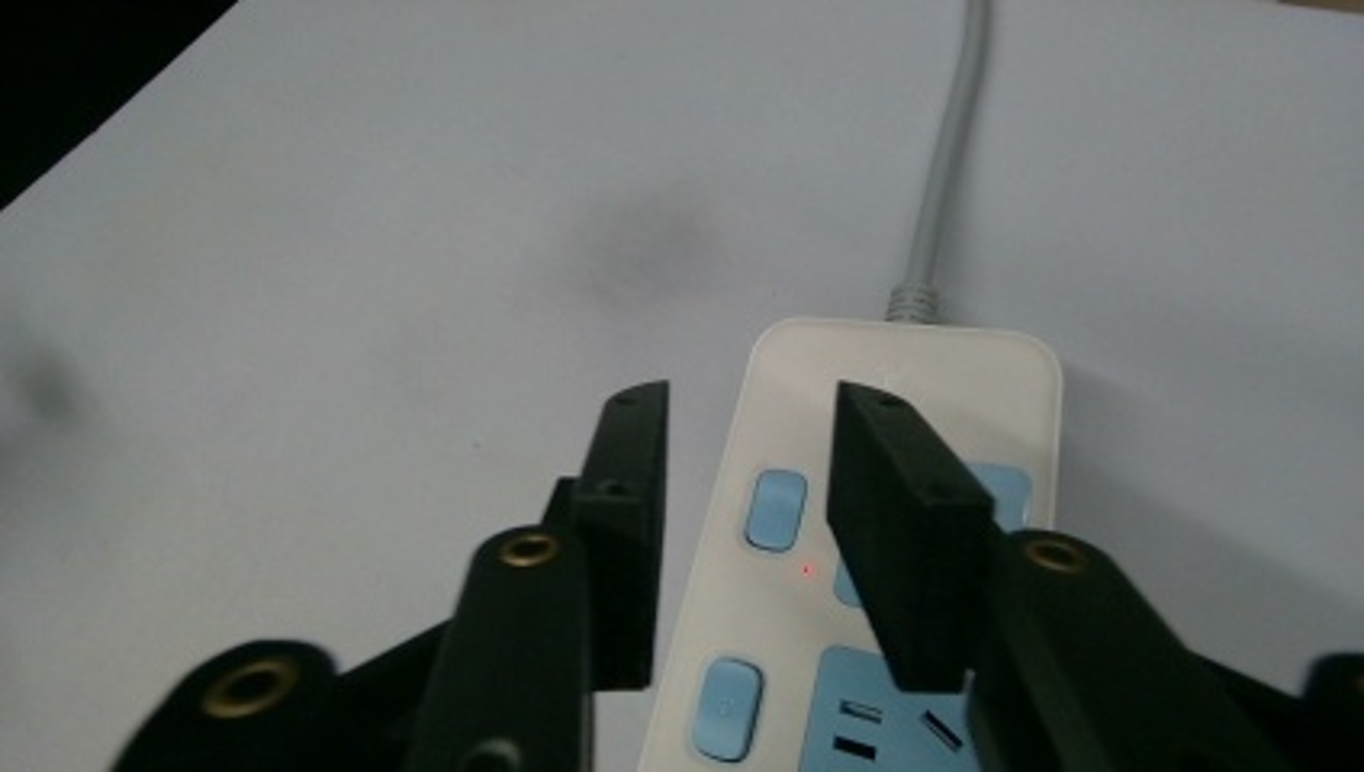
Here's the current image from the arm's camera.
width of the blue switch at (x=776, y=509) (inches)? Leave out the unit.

0.4

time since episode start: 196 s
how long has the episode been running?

196 s

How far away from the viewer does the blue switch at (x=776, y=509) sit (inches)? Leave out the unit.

5.9

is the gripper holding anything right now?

no, nothing between its fingers

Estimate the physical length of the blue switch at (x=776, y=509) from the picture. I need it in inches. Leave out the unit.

0.7

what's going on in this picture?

a black two-fingered gripper is open above a pale surface with a corded, cream-coloured block that has light blue parts.

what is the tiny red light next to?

a light blue button

